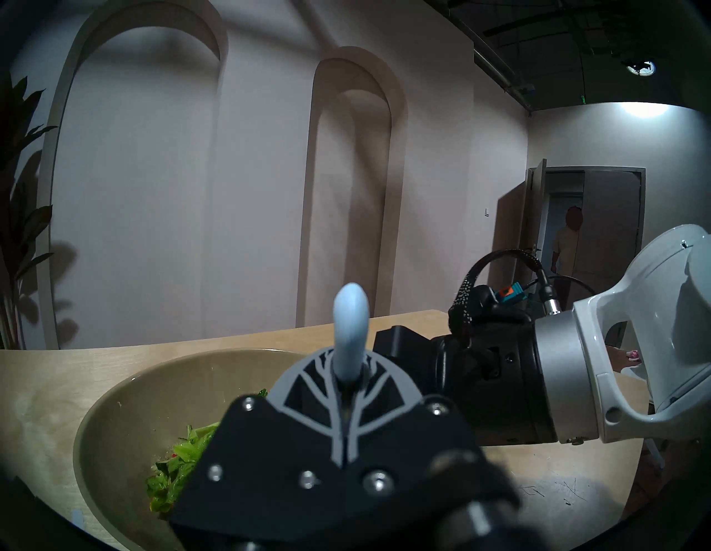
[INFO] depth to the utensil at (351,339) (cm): 9
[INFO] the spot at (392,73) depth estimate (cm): 177
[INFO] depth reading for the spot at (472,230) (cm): 304
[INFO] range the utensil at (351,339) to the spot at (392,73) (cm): 224
